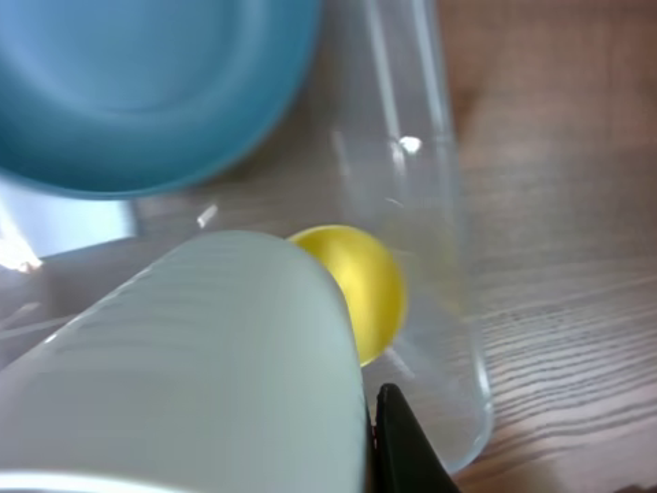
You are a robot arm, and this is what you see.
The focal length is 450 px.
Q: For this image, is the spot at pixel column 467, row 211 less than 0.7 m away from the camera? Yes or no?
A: Yes
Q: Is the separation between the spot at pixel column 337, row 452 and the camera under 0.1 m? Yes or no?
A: Yes
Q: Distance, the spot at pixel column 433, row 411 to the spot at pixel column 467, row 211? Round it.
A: 0.16 m
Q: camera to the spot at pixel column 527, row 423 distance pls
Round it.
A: 0.37 m
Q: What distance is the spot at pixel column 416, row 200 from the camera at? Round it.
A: 0.32 m
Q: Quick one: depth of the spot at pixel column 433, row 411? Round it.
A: 0.35 m
